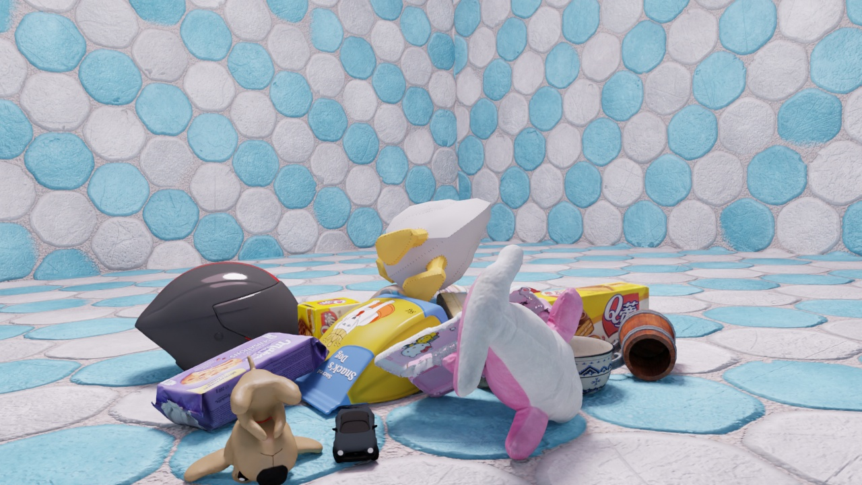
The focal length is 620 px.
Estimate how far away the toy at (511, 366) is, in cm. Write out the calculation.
Edge pixels: (514, 245), (514, 459)
Actual span ≈ 22.2 cm
Apparent span = 459 - 245 = 214 px
Distance from the camera = focal length * actual span / apparent span = 620 * 22.2 / 214 = 64.3 cm
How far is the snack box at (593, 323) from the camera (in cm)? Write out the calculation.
Edge pixels: (532, 290), (649, 290)
Actual span ≈ 18.2 cm
Apparent span = 649 - 532 = 117 px
Distance from the camera = focal length * actual span / apparent span = 620 * 18.2 / 117 = 96.4 cm
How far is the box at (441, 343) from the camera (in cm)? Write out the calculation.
Edge pixels: (398, 376), (544, 299)
Actual span ≈ 19.4 cm
Apparent span = sqrt((544 - 398)^2 + (376 - 299)^2) = 165 px
Distance from the camera = focal length * actual span / apparent span = 620 * 19.4 / 165 = 72.9 cm
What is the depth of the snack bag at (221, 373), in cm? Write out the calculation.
Edge pixels: (165, 416), (322, 343)
Actual span ≈ 21.8 cm
Apparent span = sqrt((322 - 165)^2 + (416 - 343)^2) = 173 px
Distance from the camera = focal length * actual span / apparent span = 620 * 21.8 / 173 = 78.1 cm
